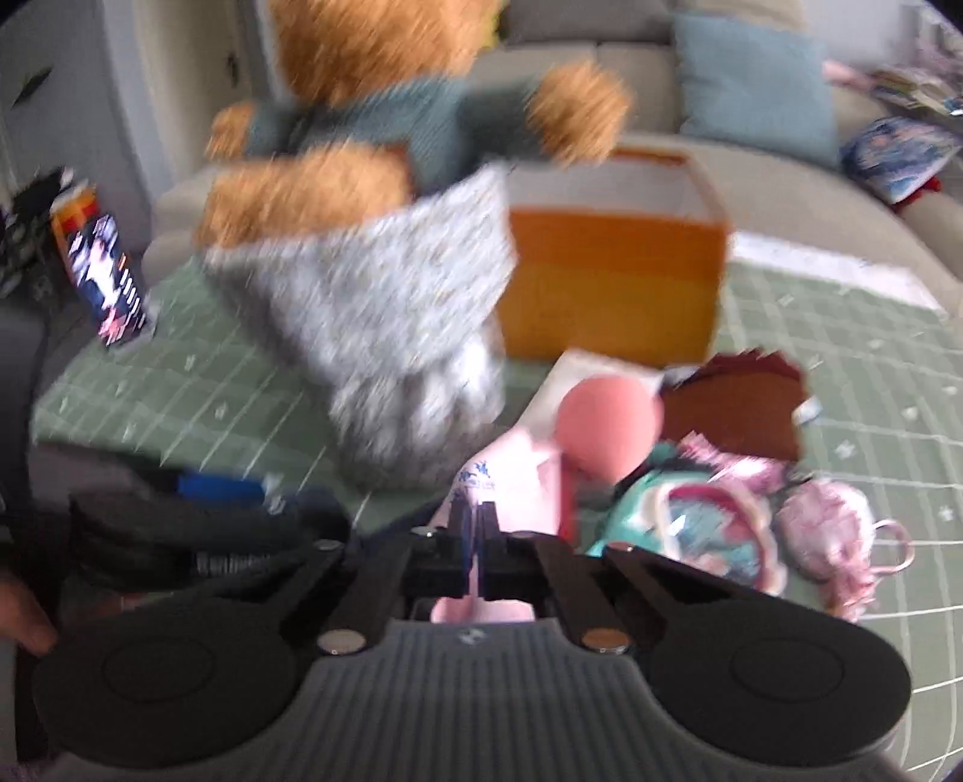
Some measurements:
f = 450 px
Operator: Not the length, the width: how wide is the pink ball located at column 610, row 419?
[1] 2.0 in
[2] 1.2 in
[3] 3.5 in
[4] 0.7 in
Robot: [1]
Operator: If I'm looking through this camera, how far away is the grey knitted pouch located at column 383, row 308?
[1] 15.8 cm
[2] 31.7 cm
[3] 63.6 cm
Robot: [1]
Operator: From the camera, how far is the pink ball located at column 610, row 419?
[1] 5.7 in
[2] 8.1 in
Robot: [2]
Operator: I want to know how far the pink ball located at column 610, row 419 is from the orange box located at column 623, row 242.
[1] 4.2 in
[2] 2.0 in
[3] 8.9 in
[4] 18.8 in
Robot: [1]
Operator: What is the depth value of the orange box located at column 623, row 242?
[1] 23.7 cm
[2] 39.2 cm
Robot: [1]
